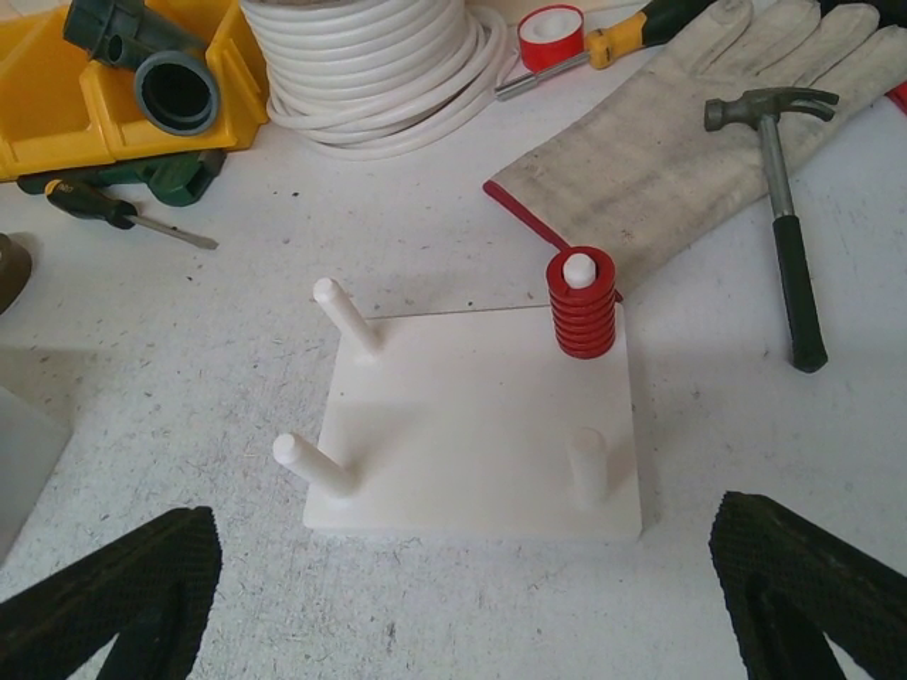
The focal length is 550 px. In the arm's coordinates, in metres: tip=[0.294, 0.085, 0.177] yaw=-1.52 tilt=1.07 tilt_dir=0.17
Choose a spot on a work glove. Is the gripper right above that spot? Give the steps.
Work glove: at (668, 128)
Where the gripper would land: (543, 630)
Error right in the image: about 0.102 m
Error up in the image: about 0.270 m
Image right, in the arm's axes = (cos(yaw), sin(yaw)) = (cos(-1.52), sin(-1.52)) = (0.051, -0.999)
Image up, in the arm's axes = (-sin(yaw), cos(yaw)) = (0.999, 0.051)
Move = error right * image right + error up * image up = 0.102 * (0.051, -0.999) + 0.270 * (0.999, 0.051) = (0.275, -0.088) m
New position = tip + move = (0.294, 0.085) + (0.275, -0.088) = (0.569, -0.003) m
Length of the move = sqrt(0.275^2 + (-0.088)^2) = 0.289 m
Lined up (within 0.02 m)? 0.289 >= 0.02, so no
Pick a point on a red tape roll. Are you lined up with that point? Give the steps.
Red tape roll: at (550, 36)
Where the gripper would land: (543, 630)
Error right in the image: about 0.042 m
Error up in the image: about 0.392 m
Image right, in the arm's axes = (cos(yaw), sin(yaw)) = (cos(-1.52), sin(-1.52)) = (0.051, -0.999)
Image up, in the arm's axes = (-sin(yaw), cos(yaw)) = (0.999, 0.051)
Move = error right * image right + error up * image up = 0.042 * (0.051, -0.999) + 0.392 * (0.999, 0.051) = (0.394, -0.022) m
New position = tip + move = (0.294, 0.085) + (0.394, -0.022) = (0.688, 0.063) m
Length of the move = sqrt(0.394^2 + (-0.022)^2) = 0.395 m
Lined up (within 0.02 m)? 0.395 >= 0.02, so no
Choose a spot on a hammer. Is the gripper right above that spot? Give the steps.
Hammer: at (787, 213)
Where the gripper would land: (543, 630)
Error right in the image: about 0.141 m
Error up in the image: about 0.183 m
Image right, in the arm's axes = (cos(yaw), sin(yaw)) = (cos(-1.52), sin(-1.52)) = (0.051, -0.999)
Image up, in the arm's axes = (-sin(yaw), cos(yaw)) = (0.999, 0.051)
Move = error right * image right + error up * image up = 0.141 * (0.051, -0.999) + 0.183 * (0.999, 0.051) = (0.190, -0.132) m
New position = tip + move = (0.294, 0.085) + (0.190, -0.132) = (0.484, -0.047) m
Length of the move = sqrt(0.190^2 + (-0.132)^2) = 0.231 m
Lined up (within 0.02 m)? 0.231 >= 0.02, so no
